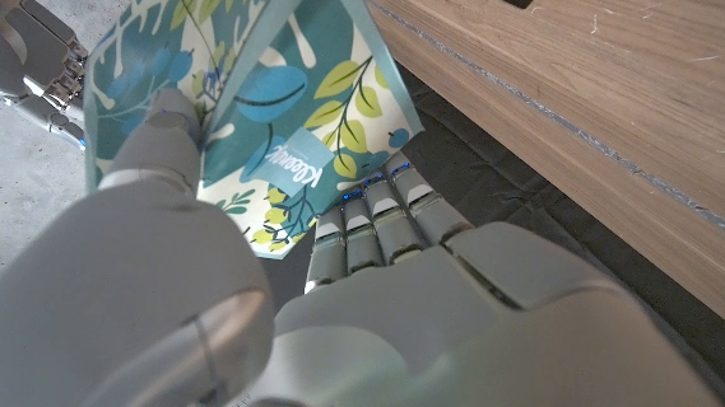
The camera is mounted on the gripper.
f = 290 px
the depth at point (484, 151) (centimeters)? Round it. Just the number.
69
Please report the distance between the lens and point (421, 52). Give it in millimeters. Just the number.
631
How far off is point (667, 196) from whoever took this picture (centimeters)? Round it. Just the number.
33
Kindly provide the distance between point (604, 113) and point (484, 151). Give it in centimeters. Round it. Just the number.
39
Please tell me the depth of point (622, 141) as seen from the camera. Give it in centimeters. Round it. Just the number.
32
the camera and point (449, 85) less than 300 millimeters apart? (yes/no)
No
